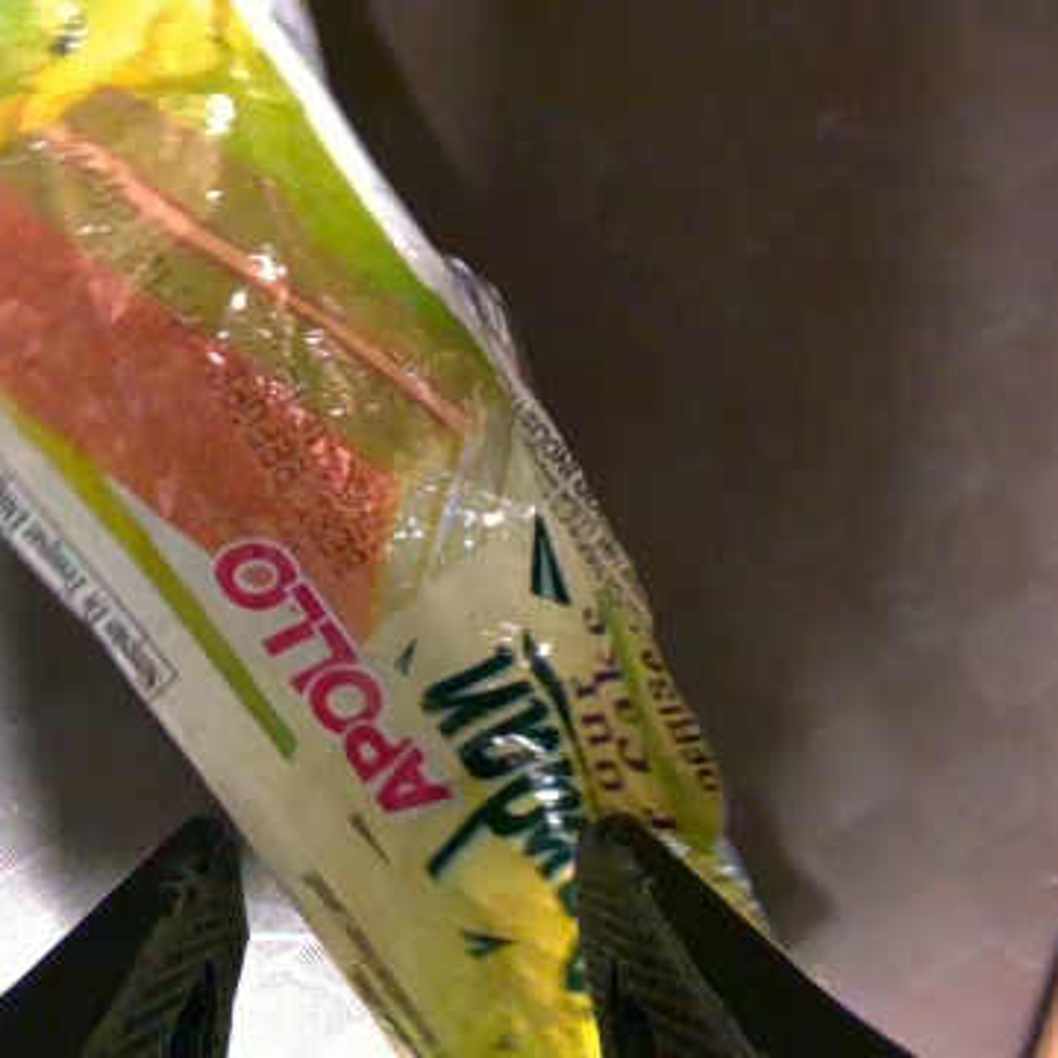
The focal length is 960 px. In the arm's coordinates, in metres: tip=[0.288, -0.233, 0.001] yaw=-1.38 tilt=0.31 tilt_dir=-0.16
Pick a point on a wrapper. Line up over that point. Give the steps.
Wrapper: pixel (51, 201)
Where the gripper would land: (390, 869)
Error right in the picture ≈ -0.030 m
Error up in the picture ≈ 0.063 m
Picture right, in the arm's axes = (cos(yaw), sin(yaw)) = (cos(-1.38), sin(-1.38)) = (0.190, -0.982)
Picture up, in the arm's axes = (-sin(yaw), cos(yaw)) = (0.982, 0.190)
Move = error right × picture right + error up × picture up = -0.030 × (0.190, -0.982) + 0.063 × (0.982, 0.190) = (0.056, 0.041) m
Goal = tip + move = (0.288, -0.233) + (0.056, 0.041) = (0.344, -0.192) m
Length of the move = √(0.056² + 0.041²) = 0.069 m
Lined up to begin with (within 0.02 m)? 0.069 ≥ 0.02, so no
